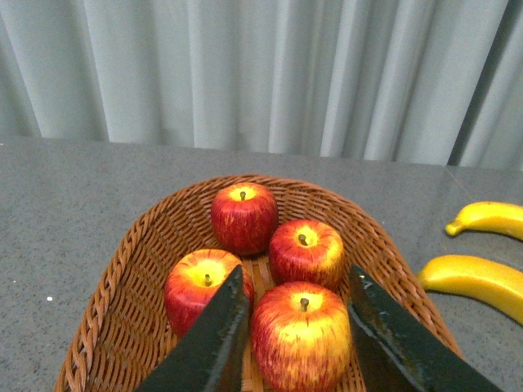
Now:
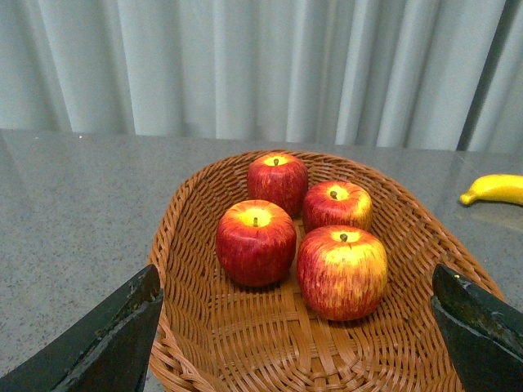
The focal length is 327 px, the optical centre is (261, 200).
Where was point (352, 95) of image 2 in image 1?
[339, 104]
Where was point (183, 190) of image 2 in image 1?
[136, 229]
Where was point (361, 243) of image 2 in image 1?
[321, 317]
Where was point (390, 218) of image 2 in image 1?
[364, 262]
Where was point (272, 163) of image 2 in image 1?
[238, 197]
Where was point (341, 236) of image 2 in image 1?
[302, 301]
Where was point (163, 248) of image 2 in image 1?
[99, 314]
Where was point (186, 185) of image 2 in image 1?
[141, 222]
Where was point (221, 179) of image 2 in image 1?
[185, 210]
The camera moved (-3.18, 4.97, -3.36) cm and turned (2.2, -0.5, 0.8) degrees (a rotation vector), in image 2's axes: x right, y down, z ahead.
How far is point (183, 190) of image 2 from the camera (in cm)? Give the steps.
In image 1: (136, 229)
Lens distortion: small
Without the rotation = (136, 229) rotated by (-2.2, 0.5, -0.8) degrees = (139, 243)
Disparity in y = 243 - 190 = 53 px
Pixels from centre = 243 - 200 = 43 px
Depth = (focal length * move down - pixels from centre * move ahead) / disparity = (327 * 4.97 - 43 * (-3.36)) / 53 = (1625.19 - (-144.48)) / 53 = 1769.67 / 53 = 33.4 cm
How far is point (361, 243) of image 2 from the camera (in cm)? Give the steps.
In image 1: (321, 317)
Lens distortion: small
Without the rotation = (321, 317) rotated by (-2.2, 0.5, -0.8) degrees = (327, 331)
Disparity in y = 331 - 243 = 88 px
Pixels from centre = 331 - 200 = 131 px
Depth = (focal length * move down - pixels from centre * move ahead) / disparity = (327 * 4.97 - 131 * (-3.36)) / 88 = (1625.19 - (-440.16)) / 88 = 2065.35 / 88 = 23.5 cm
